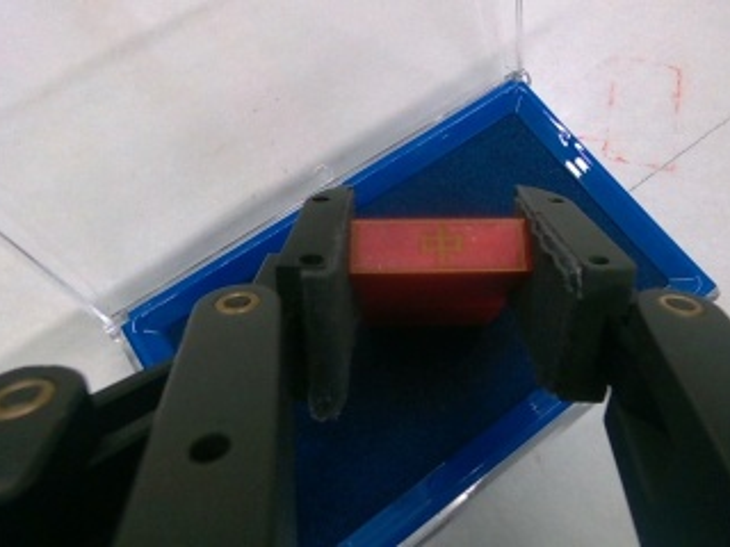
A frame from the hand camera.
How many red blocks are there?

One

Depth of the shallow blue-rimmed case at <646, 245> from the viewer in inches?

5.0

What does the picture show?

A black robotic gripper holds a small red block above an open blue case with a clear lid, on a pale surface.

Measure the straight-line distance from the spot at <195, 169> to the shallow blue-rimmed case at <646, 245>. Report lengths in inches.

5.4

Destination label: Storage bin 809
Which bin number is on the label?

809

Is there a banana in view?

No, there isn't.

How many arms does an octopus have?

Eight

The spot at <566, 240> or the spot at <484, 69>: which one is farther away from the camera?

spot at <484, 69>

